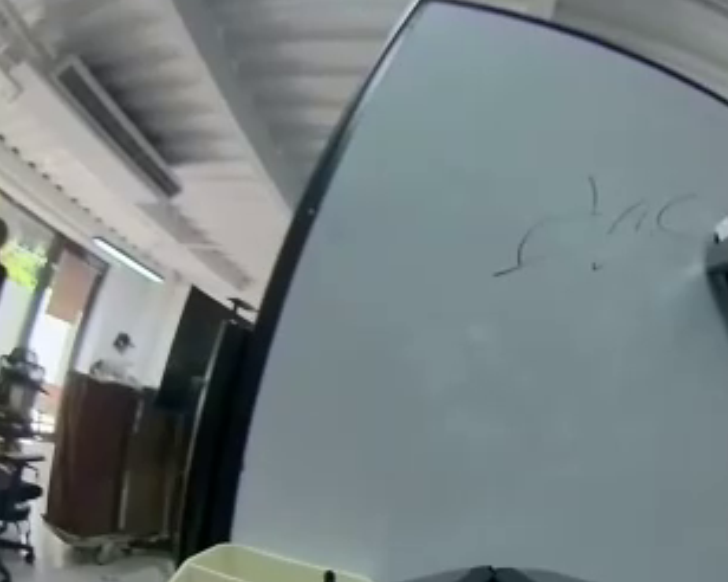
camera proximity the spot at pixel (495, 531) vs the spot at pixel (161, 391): the spot at pixel (495, 531)
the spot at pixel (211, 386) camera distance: 28.0 cm
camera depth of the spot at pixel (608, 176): 33.8 cm
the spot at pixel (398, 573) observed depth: 20.9 cm
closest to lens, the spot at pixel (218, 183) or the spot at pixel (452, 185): the spot at pixel (452, 185)
